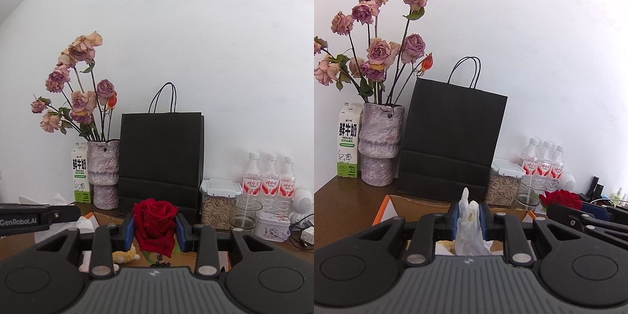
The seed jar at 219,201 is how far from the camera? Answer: I'd say 46.5 cm.
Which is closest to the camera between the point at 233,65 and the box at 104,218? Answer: Pretty sure it's the box at 104,218.
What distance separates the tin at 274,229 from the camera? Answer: Close to 38.8 cm.
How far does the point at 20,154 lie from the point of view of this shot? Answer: I'd say 95.6 cm.
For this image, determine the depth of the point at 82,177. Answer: I'd estimate 64.3 cm.
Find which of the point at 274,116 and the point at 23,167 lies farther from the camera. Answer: The point at 23,167 is the farther one.
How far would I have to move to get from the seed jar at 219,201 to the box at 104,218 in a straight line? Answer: Roughly 31.0 cm.
